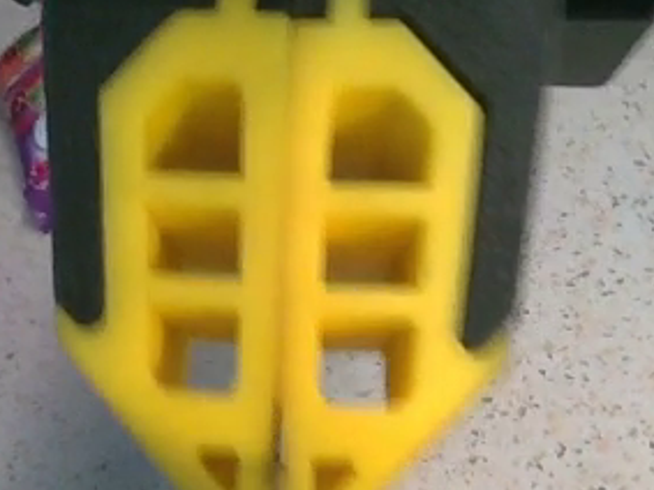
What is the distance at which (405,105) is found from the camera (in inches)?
3.77

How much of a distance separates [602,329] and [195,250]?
244mm

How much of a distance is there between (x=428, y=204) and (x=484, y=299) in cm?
1.2

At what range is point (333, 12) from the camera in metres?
0.093

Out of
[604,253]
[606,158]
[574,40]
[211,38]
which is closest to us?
[211,38]

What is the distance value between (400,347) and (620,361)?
0.227 meters

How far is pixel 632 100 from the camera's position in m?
0.388

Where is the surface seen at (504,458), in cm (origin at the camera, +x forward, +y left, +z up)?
(29.6, -5.8, -7.0)

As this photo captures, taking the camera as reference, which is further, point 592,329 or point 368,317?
point 592,329

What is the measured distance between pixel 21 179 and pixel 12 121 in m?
0.031

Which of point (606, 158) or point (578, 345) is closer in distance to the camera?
point (578, 345)

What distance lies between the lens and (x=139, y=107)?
0.308ft

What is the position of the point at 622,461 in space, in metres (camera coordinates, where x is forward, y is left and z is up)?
(0.286, -0.091, -0.067)

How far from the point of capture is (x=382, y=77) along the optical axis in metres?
0.094

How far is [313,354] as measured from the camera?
3.84 inches

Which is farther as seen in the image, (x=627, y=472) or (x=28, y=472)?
(x=28, y=472)

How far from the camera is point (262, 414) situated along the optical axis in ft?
0.322

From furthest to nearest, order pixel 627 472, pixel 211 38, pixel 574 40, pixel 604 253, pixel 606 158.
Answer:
pixel 606 158 > pixel 604 253 > pixel 627 472 > pixel 574 40 > pixel 211 38

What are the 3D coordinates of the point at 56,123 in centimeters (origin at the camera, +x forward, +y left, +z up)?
(9.4, 2.9, 1.3)

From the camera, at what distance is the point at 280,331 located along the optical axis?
0.097m

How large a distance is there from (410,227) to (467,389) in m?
0.019

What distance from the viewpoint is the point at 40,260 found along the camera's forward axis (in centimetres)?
43.2

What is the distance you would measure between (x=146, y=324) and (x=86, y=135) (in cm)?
2.1
